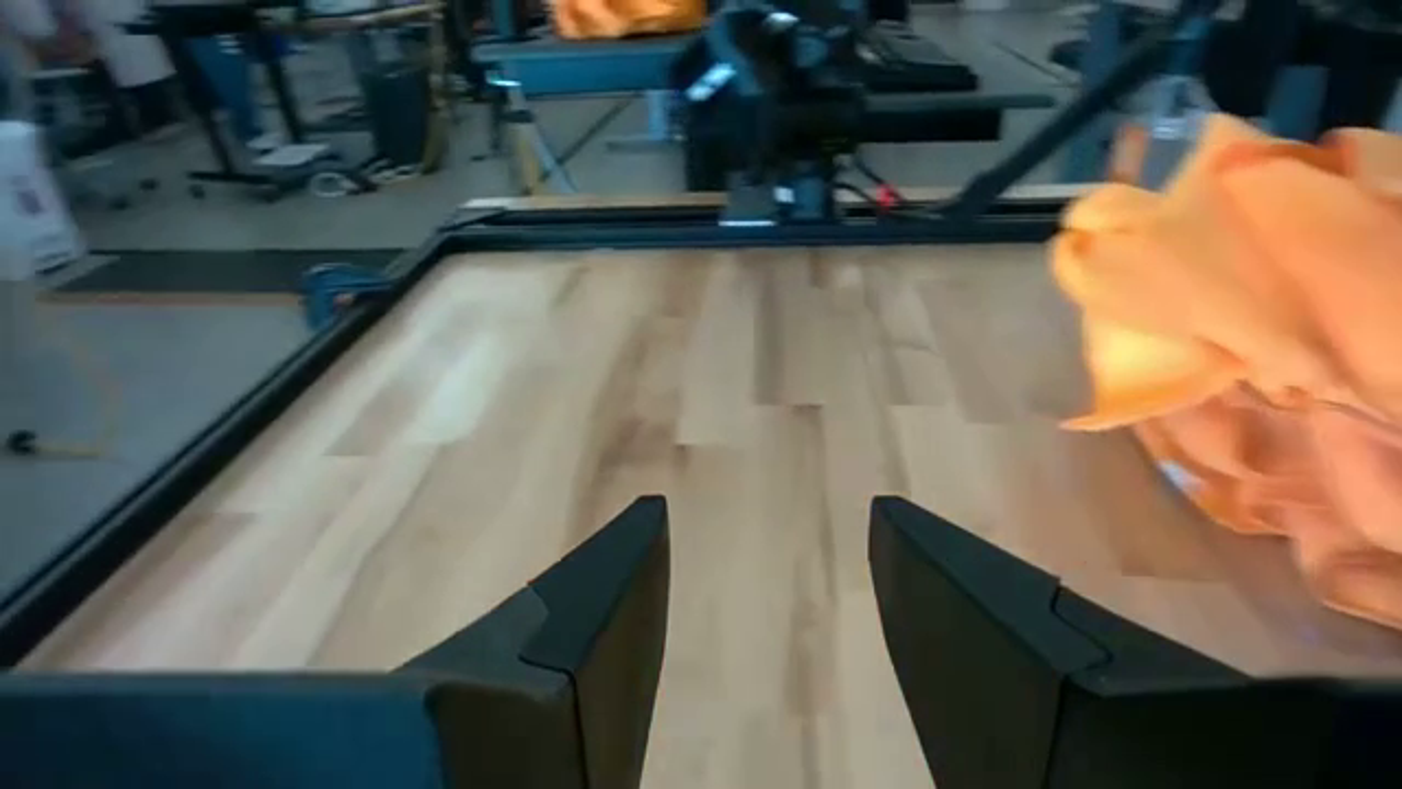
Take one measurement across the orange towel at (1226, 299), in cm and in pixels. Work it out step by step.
True size: about 20.8 cm
Opposite edges: (1226, 117), (1226, 524)
Apparent size = 524 - 117 = 407 px
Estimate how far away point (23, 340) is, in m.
2.677
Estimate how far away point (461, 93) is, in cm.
515.5
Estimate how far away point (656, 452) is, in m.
0.423
